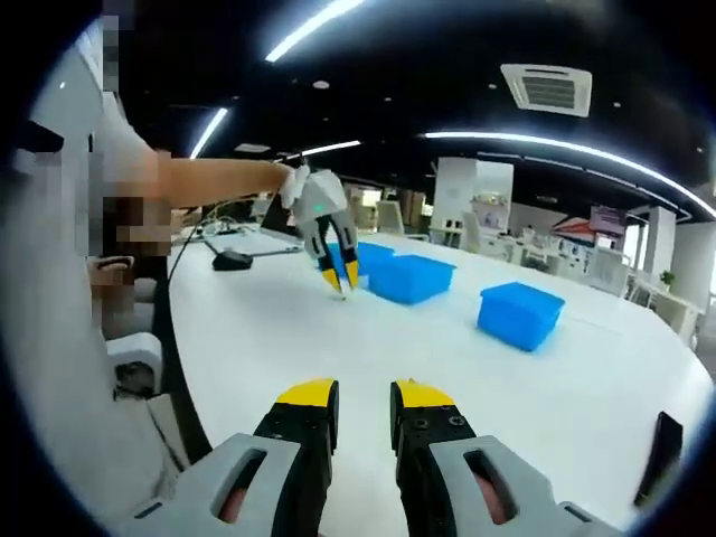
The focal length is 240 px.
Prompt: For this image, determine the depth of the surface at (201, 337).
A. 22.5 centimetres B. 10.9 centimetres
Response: A

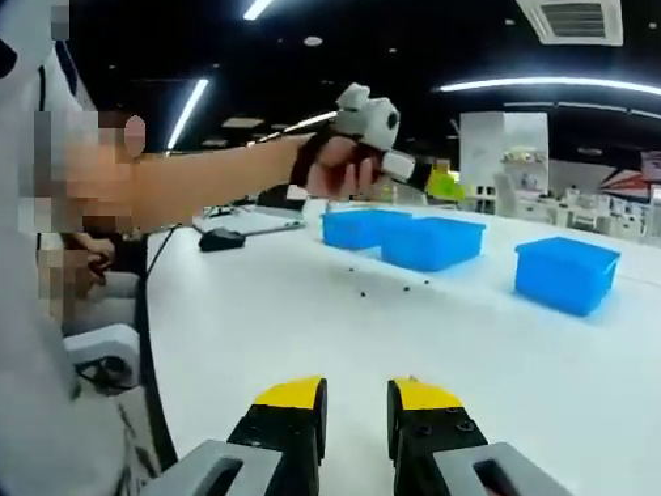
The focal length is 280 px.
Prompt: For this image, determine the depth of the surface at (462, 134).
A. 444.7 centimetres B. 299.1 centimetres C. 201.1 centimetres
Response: A

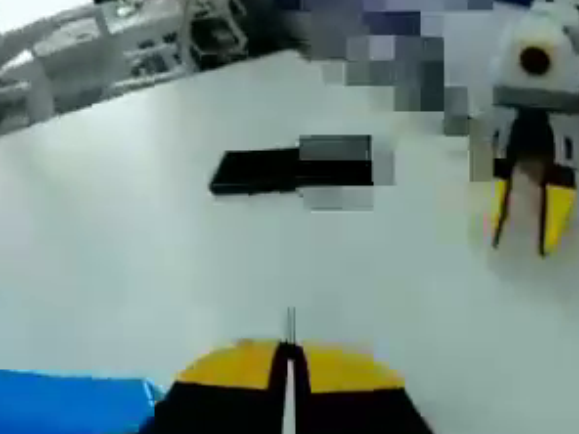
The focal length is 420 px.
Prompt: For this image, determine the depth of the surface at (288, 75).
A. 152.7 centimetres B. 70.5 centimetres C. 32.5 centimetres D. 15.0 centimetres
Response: B

